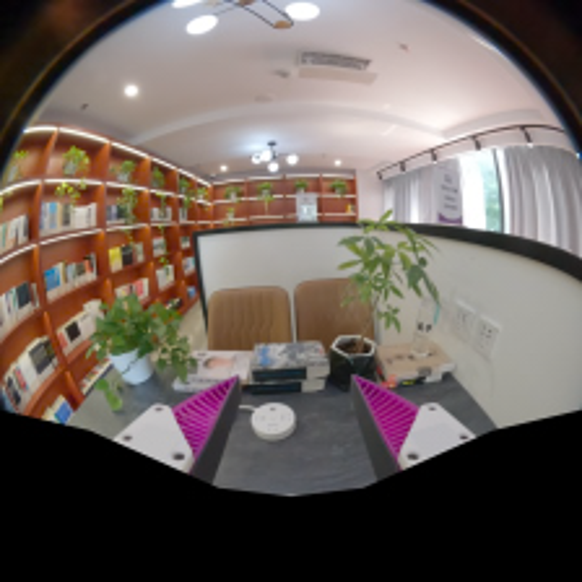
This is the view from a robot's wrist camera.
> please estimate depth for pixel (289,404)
0.541 m
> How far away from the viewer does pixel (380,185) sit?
4.370 m
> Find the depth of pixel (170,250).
3.115 m
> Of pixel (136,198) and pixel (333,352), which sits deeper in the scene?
pixel (136,198)
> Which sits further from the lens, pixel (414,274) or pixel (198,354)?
pixel (198,354)
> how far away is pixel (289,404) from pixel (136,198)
2.661 m
